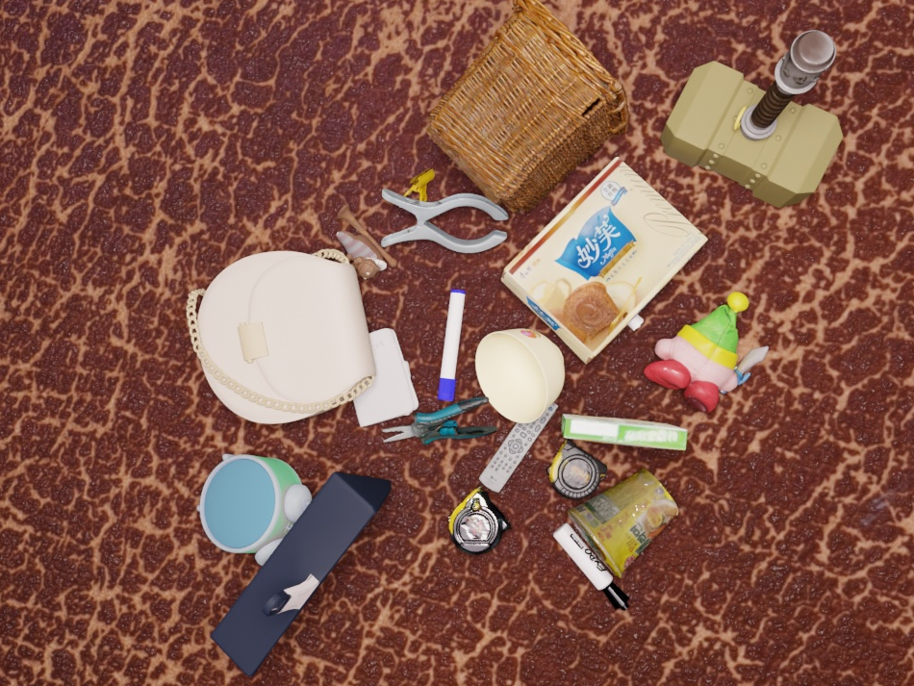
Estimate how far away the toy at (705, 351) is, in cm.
106.5
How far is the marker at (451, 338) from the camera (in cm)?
113.3
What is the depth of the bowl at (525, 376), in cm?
108.9
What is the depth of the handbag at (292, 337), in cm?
111.3
